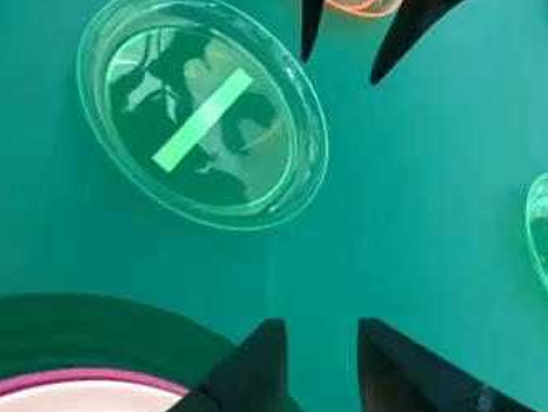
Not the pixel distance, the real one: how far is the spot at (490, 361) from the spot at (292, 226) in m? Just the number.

0.172

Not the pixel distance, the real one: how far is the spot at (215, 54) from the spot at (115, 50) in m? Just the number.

0.065

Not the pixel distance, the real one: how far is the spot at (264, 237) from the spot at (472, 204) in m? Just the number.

0.202

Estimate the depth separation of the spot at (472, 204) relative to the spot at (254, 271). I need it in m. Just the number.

0.134

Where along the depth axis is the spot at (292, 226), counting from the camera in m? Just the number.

0.319

